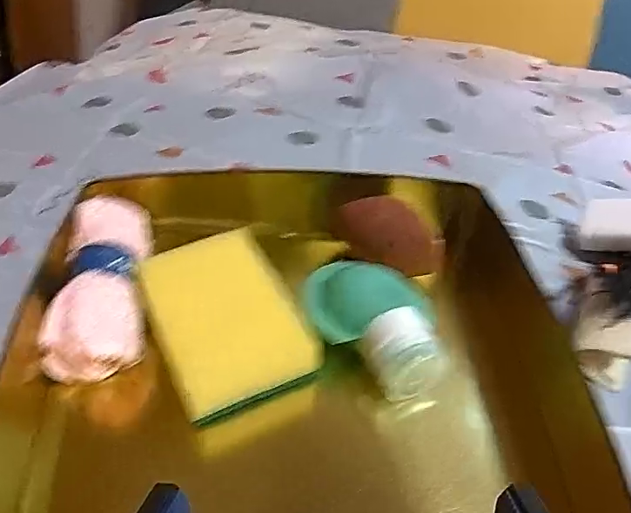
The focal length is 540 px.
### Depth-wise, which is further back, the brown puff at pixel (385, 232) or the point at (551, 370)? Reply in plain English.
The brown puff at pixel (385, 232) is further away.

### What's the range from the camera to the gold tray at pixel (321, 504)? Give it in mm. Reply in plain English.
Looks like 227 millimeters.

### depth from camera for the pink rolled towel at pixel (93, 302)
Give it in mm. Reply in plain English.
264 millimeters, roughly.

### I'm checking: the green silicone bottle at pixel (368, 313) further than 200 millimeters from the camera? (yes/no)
Yes.

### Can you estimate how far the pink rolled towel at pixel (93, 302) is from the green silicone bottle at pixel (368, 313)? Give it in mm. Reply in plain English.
Looks like 145 millimeters.

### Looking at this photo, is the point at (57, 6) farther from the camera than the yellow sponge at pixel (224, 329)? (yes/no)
Yes.

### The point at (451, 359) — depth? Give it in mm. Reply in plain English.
Around 305 millimeters.

